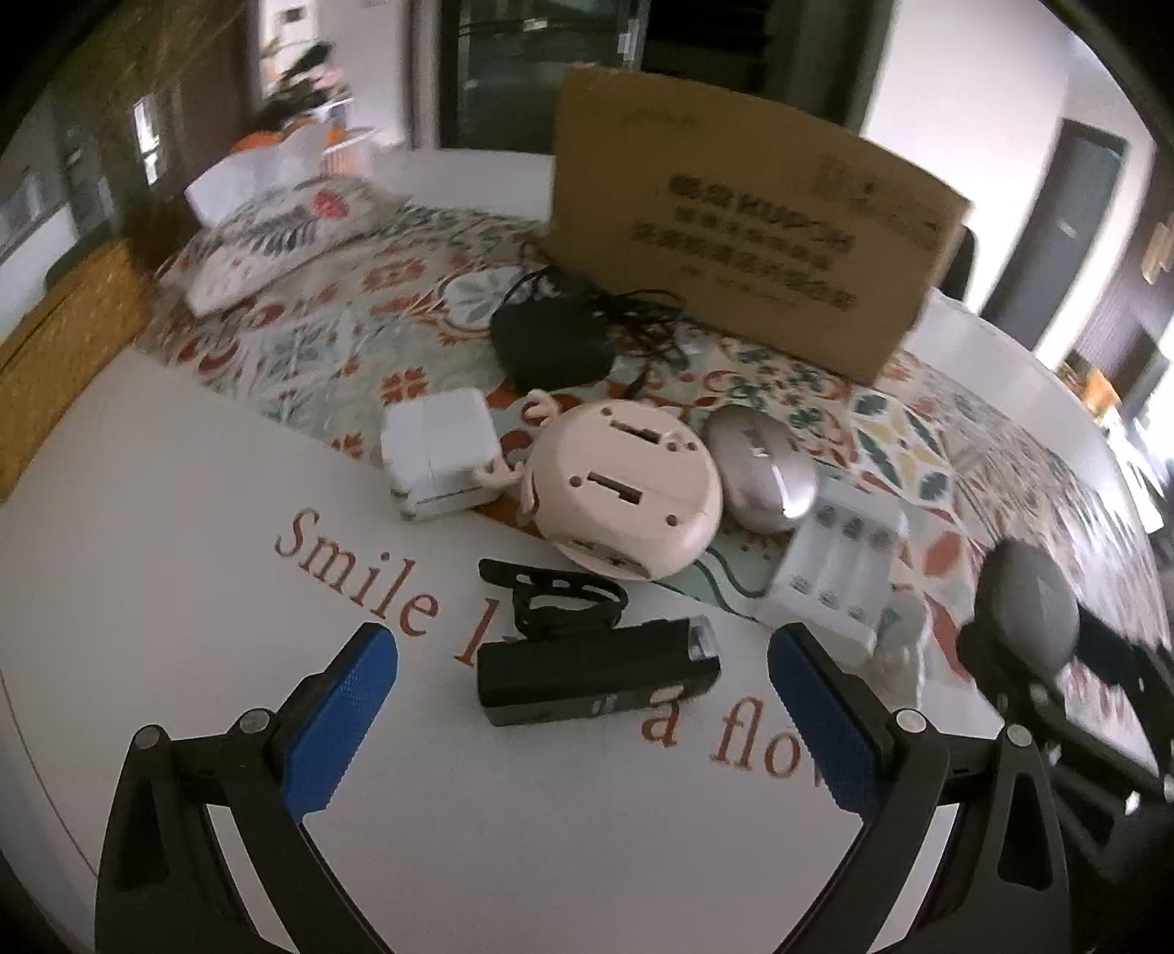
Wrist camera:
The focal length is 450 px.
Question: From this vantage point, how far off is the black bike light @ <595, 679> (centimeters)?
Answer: 11.9cm.

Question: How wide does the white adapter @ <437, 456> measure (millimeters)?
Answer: 43mm.

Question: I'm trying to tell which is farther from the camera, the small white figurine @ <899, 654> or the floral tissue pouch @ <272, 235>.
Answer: The floral tissue pouch.

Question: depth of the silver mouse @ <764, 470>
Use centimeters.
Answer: 16.5cm.

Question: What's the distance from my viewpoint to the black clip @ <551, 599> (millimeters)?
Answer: 145mm.

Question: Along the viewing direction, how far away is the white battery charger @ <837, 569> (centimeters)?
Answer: 16.0cm.

